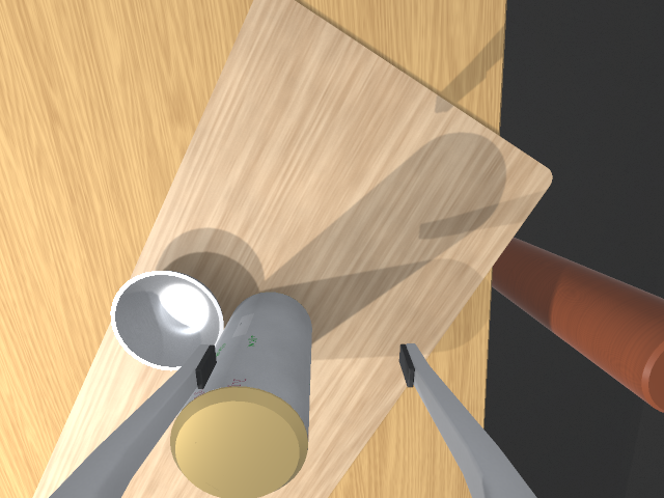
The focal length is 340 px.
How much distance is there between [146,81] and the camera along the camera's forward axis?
22.8 centimetres

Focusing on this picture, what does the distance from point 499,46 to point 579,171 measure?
1.141m

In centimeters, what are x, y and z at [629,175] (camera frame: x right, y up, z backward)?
(99.6, 24.5, -112.9)

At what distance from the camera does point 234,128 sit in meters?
0.235

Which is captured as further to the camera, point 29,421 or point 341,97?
point 29,421

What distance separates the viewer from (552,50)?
1018mm

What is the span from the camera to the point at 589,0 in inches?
38.86

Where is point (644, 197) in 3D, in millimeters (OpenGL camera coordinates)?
(1069, 175, -1151)

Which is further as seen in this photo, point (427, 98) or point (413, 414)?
point (413, 414)

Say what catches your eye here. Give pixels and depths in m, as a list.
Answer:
- can [250, 404]: 0.152 m
- bowl [165, 317]: 0.267 m

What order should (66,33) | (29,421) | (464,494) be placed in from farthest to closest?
(464,494) > (29,421) > (66,33)

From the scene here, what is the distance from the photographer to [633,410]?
4.557 feet

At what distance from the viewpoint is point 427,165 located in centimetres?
24.7

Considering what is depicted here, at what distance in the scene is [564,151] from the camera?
43.30 inches

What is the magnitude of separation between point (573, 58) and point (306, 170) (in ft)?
3.953

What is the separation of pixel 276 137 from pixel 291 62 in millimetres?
49

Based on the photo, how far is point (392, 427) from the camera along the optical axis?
31.2 centimetres

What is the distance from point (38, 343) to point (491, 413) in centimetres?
152.1
